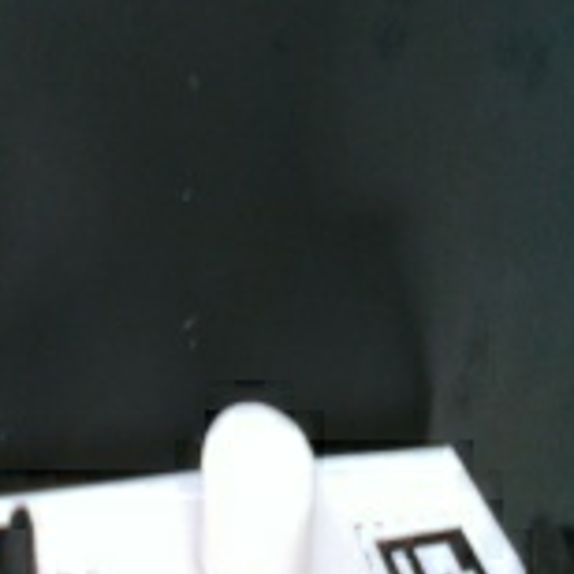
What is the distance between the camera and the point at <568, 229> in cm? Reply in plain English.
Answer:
About 14.3 cm.
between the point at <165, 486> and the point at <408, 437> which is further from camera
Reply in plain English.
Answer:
My answer is the point at <408, 437>.
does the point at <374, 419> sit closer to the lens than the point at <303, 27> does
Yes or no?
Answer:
no
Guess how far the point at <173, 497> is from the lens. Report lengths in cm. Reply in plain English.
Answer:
Estimated at 11.4 cm.
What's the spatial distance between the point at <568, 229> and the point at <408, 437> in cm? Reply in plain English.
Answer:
4.6 cm or so.
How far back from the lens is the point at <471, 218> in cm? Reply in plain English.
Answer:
It's roughly 13.3 cm from the lens.
